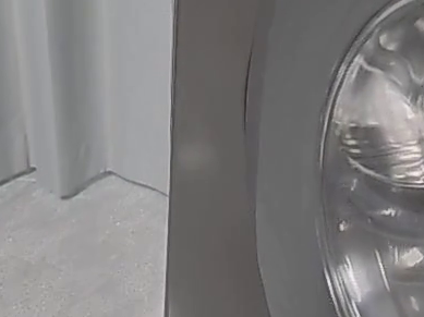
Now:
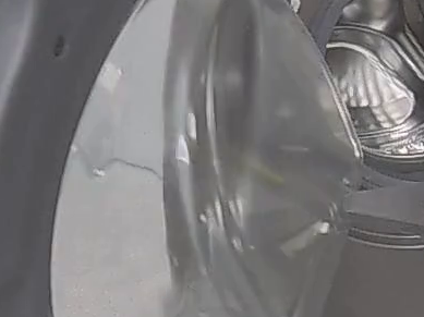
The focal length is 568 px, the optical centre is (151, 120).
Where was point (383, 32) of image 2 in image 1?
[398, 47]
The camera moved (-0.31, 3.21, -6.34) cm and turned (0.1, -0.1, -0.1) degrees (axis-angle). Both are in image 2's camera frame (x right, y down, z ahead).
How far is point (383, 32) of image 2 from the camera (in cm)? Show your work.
Same point in image 1: (398, 47)
Lens distortion: too large to triangulate
Depth by eye ≈ 79.1 cm
